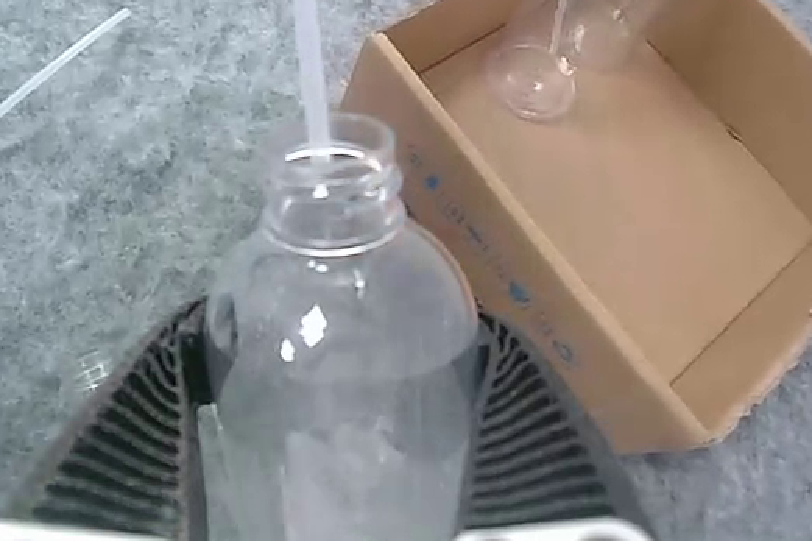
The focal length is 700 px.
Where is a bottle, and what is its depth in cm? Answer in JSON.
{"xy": [345, 315], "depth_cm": 10.8}
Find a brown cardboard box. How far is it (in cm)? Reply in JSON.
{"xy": [666, 234], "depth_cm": 28.6}
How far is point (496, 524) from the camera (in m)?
0.08
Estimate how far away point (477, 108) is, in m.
0.29
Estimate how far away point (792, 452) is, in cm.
26.3
